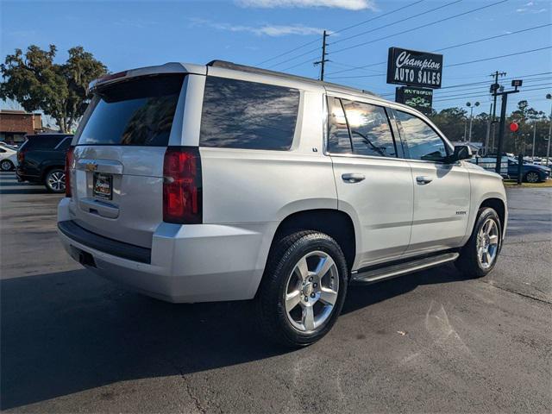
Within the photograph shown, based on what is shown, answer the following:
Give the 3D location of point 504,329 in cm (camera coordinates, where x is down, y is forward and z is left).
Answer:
(108, 388, -200)

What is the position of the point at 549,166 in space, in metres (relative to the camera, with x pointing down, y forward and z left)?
(-4.75, 51.25, -31.75)

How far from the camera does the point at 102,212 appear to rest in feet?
10.9

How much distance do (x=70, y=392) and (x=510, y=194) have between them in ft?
63.0

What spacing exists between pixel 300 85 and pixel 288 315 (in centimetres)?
180

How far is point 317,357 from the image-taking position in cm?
328

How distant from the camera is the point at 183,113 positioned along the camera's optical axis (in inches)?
114

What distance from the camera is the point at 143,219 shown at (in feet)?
9.62

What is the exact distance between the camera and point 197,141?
2850mm

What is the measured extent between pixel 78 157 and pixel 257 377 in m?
2.34

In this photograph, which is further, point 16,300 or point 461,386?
point 16,300

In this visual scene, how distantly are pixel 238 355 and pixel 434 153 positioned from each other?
9.74 ft

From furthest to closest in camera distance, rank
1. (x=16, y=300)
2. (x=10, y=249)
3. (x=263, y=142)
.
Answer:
(x=10, y=249) > (x=16, y=300) > (x=263, y=142)

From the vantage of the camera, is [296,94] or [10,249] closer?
[296,94]

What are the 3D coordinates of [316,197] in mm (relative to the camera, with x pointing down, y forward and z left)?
(-68, 3334, -309)

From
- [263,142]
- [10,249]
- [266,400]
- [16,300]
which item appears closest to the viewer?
[266,400]

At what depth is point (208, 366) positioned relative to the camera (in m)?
3.10

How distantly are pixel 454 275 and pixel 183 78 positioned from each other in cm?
421

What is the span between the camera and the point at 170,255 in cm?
273

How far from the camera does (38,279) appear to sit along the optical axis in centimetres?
494

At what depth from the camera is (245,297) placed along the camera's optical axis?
3.08m

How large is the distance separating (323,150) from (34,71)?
47744 millimetres

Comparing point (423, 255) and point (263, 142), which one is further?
point (423, 255)
